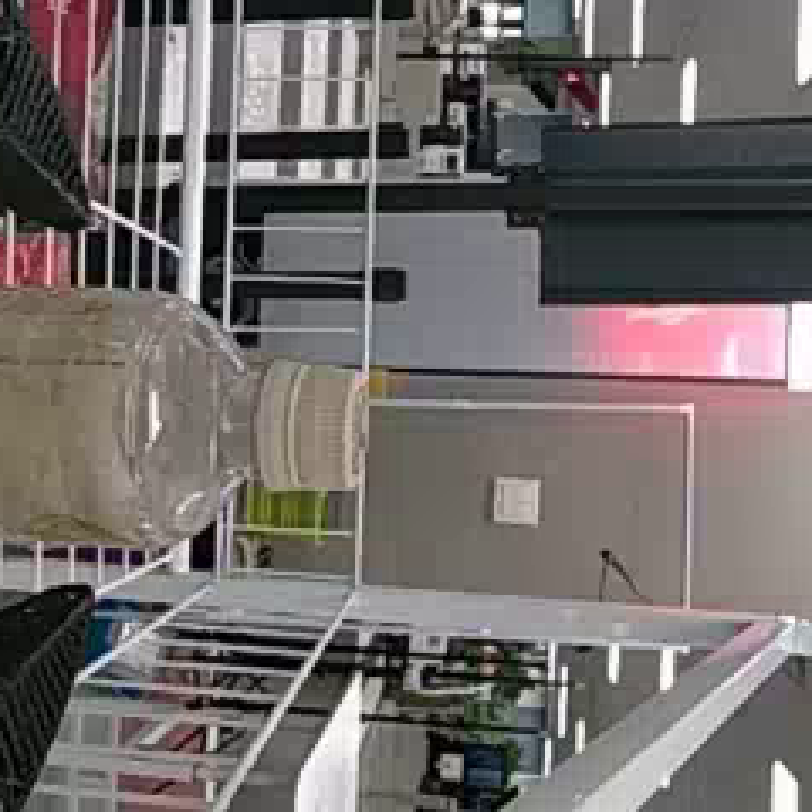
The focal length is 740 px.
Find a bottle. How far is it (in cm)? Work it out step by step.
Position in the image: (21, 414)
Opposite edges: (73, 541), (81, 291)
Size in the image = √((81 − 73)² + (541 − 291)²) = 250 px
Physical size ≈ 5.7 cm
Distance from the camera = focal length × physical size ÷ size in the image = 740 × 5.7 ÷ 250 = 16.9 cm
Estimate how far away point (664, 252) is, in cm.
131.9
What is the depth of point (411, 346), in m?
2.08
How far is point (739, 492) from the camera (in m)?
1.89
